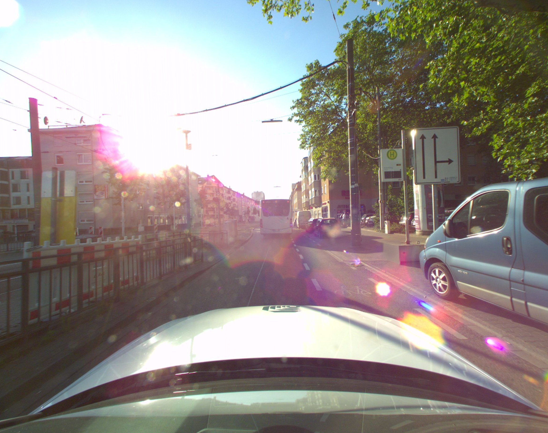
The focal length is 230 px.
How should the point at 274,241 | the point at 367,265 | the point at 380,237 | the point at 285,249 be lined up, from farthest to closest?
the point at 274,241 → the point at 380,237 → the point at 285,249 → the point at 367,265

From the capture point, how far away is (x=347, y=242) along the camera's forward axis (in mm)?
13111

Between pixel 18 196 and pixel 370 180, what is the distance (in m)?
77.2

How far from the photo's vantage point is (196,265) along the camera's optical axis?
7.40 m

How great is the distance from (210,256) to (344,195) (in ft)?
93.1

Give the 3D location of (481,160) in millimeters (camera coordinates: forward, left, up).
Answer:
(31009, -28617, 7585)

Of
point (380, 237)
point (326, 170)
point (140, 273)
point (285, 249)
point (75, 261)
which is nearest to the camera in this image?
point (75, 261)

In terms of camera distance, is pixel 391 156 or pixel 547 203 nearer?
pixel 547 203

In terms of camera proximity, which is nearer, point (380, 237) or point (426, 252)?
point (426, 252)

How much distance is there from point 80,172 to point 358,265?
39.6 meters

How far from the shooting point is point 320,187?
40097mm

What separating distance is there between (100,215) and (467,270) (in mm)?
39472

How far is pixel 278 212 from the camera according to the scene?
1745 cm

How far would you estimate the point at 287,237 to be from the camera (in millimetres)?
18404

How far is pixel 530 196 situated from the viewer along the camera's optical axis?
103 inches

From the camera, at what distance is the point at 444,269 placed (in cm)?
400

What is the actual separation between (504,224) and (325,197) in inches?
1360

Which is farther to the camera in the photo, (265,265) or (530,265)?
(265,265)

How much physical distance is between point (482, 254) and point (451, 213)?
80 centimetres

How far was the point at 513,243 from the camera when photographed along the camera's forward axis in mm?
2715

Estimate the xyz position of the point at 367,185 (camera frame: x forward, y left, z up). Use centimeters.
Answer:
(3377, -1386, 458)

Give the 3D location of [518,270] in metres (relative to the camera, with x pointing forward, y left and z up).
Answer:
(2.67, -2.92, -0.64)

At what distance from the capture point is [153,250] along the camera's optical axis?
17.2 ft
